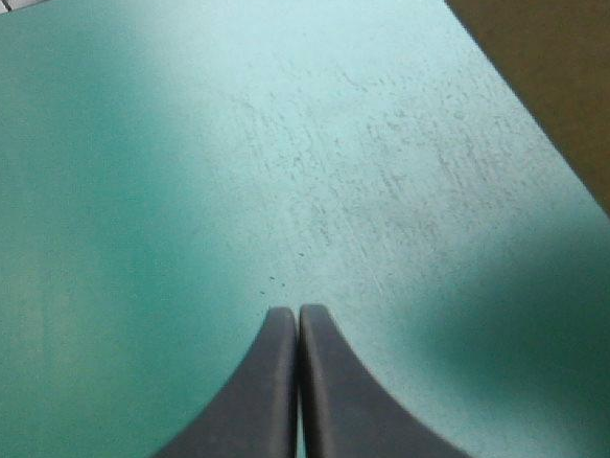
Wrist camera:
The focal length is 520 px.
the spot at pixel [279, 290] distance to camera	388 mm.
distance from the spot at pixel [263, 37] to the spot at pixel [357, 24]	97 mm.
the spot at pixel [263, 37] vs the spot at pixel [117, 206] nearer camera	The spot at pixel [117, 206].
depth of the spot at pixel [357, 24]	521 mm.
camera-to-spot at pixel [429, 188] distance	421 mm.
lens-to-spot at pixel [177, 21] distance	545 mm.
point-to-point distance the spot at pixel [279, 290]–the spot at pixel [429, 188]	147 mm.
